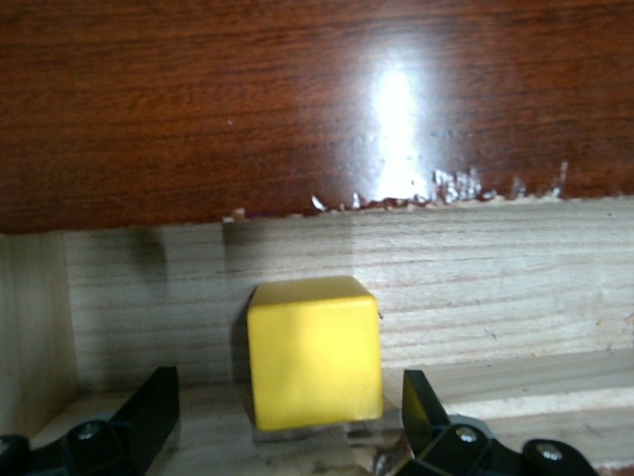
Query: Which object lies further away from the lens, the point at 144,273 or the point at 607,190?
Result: the point at 144,273
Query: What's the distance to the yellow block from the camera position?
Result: approximately 149 mm
